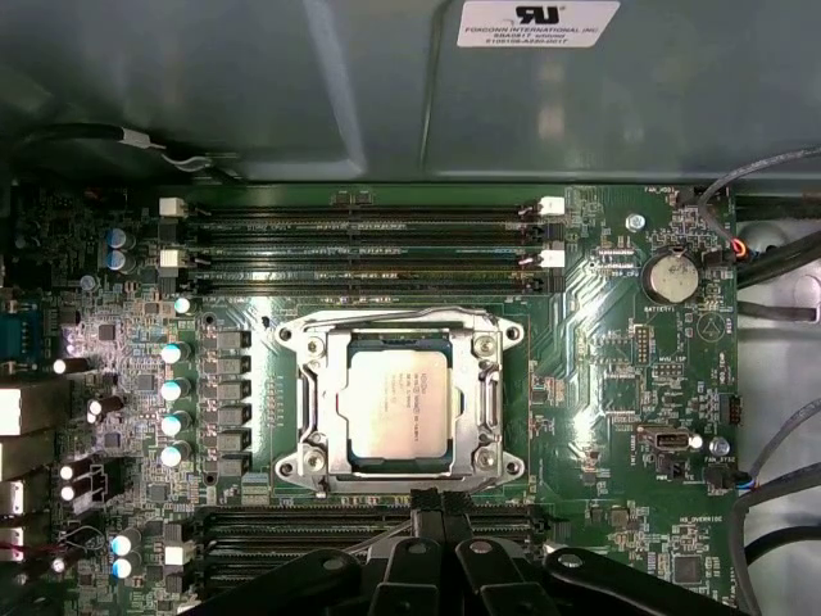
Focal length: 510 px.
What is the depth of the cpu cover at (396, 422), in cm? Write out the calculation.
Physical size ≈ 7.6 cm
Edge pixels: (392, 310), (399, 494)
Size in pixels = √((399 - 392)² + (494 - 310)²) = 184 px
Distance = focal length × physical size / size in pixels = 510 × 7.6 / 184 = 21.1 cm
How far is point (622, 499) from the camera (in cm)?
21.2
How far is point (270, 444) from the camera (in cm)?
21.0
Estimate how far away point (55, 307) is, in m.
0.21
